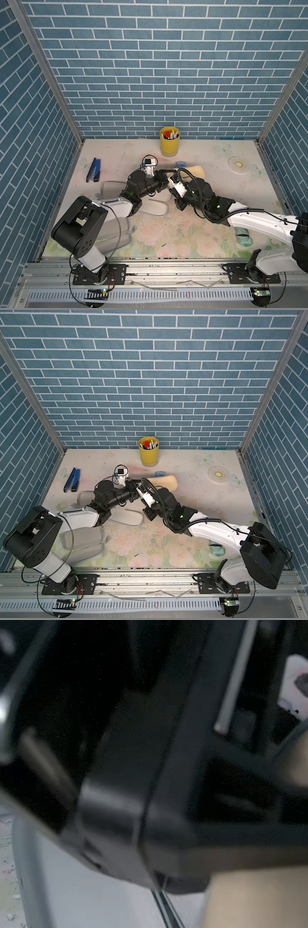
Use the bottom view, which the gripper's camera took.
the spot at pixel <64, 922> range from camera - 0.264 metres
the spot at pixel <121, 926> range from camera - 0.260 metres
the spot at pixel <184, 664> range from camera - 0.060 metres
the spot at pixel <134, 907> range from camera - 0.268 metres
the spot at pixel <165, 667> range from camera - 0.060 metres
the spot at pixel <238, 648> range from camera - 0.058 metres
